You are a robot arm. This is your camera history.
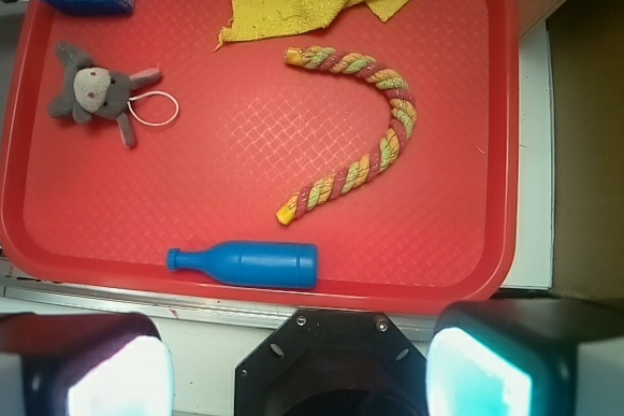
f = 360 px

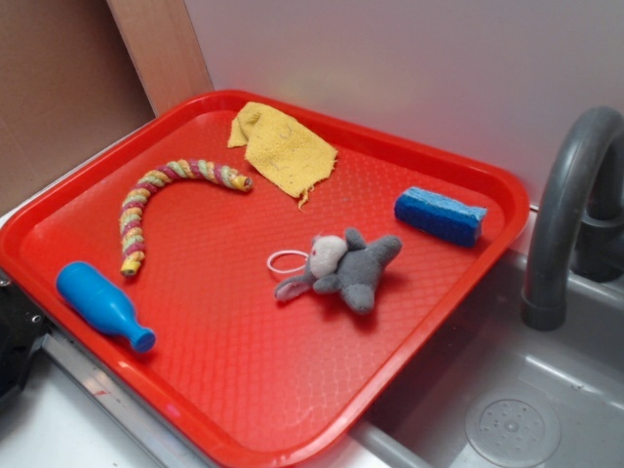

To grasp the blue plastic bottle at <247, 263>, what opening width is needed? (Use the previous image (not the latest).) Probably around 31 millimeters.
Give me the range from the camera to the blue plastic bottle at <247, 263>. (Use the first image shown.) I'd estimate 253 millimeters.
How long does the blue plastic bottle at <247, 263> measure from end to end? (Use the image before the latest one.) around 112 millimeters
